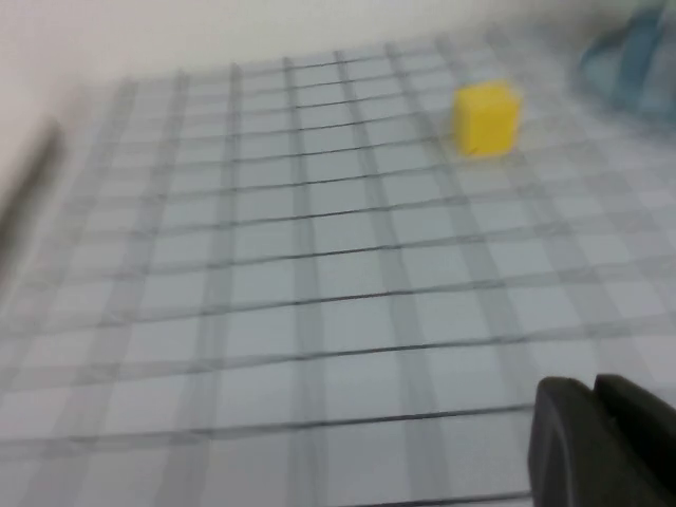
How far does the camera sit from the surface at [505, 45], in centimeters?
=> 59.1 cm
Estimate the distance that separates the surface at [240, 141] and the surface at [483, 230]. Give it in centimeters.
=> 21.0 cm
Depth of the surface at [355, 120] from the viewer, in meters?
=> 0.502 m
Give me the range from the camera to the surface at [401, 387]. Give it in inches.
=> 11.4 in
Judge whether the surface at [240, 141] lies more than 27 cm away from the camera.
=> yes
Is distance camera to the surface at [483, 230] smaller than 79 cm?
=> yes
